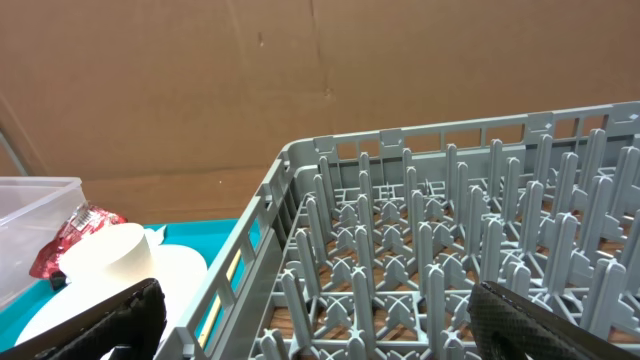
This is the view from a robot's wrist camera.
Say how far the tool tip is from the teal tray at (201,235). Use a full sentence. The distance separating the teal tray from the fingertips is 41.7 cm.
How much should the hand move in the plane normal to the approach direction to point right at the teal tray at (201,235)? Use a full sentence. Aligning the claw with the teal tray at (201,235) in gripper coordinates takes 17.1 cm to the left and 20.1 cm down.
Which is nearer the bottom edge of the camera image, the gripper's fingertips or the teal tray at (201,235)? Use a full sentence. The gripper's fingertips are closer to the bottom edge than the teal tray at (201,235).
